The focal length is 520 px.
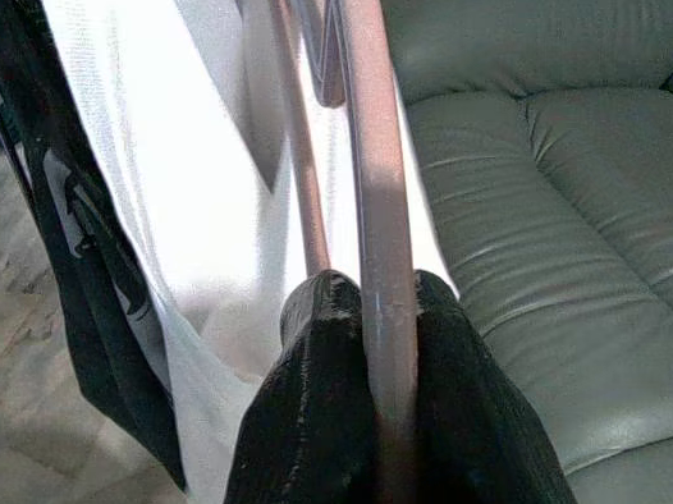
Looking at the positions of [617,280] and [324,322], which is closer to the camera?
[324,322]

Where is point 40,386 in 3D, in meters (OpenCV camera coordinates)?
(-0.558, 0.254, 0.959)

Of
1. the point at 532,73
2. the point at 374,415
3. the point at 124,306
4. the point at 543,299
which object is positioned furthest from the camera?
the point at 532,73

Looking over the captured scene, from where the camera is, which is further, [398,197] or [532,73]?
[532,73]

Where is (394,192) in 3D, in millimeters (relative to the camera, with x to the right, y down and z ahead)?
(8, -8, 69)

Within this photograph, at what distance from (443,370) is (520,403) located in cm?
1.0

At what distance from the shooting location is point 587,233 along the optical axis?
58.5cm

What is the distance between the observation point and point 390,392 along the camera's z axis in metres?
0.062

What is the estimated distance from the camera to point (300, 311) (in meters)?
0.081

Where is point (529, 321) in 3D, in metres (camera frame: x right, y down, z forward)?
(0.188, 0.068, 0.502)

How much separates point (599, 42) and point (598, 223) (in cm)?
35.2

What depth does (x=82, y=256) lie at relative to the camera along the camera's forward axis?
1.220 ft

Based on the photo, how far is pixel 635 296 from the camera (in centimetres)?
51.6

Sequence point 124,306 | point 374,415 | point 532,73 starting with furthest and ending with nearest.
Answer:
1. point 532,73
2. point 124,306
3. point 374,415

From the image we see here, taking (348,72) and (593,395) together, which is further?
(593,395)

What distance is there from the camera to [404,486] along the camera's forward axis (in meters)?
0.061

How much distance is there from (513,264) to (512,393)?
20.16 inches

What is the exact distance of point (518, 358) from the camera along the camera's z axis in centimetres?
48.5

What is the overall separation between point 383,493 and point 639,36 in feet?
3.065

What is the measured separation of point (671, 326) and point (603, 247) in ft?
0.369

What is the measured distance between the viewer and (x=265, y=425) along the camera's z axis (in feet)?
0.196

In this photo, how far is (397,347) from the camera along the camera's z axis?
0.063m
